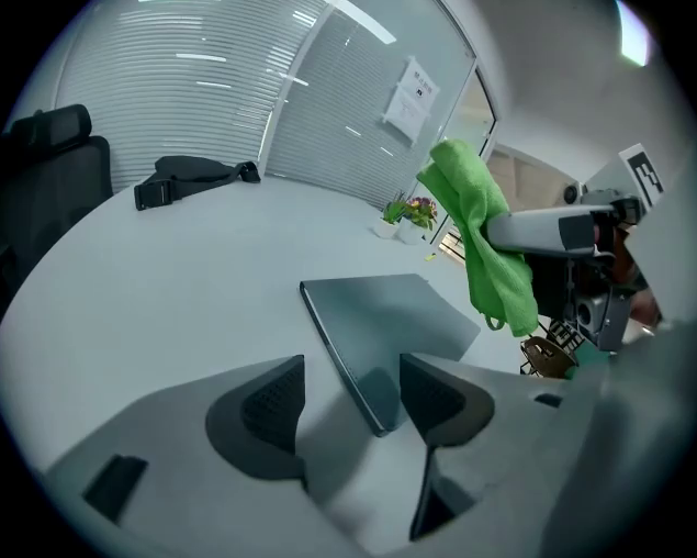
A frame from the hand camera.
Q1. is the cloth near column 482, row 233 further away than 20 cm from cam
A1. No

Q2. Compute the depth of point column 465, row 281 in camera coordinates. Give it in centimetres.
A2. 43 cm

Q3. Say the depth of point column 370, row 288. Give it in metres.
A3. 0.20 m

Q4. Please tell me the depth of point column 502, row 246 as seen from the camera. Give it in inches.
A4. 3 in

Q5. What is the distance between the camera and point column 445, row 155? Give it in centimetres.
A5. 9 cm

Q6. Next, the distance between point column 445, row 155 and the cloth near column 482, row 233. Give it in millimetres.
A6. 59 mm

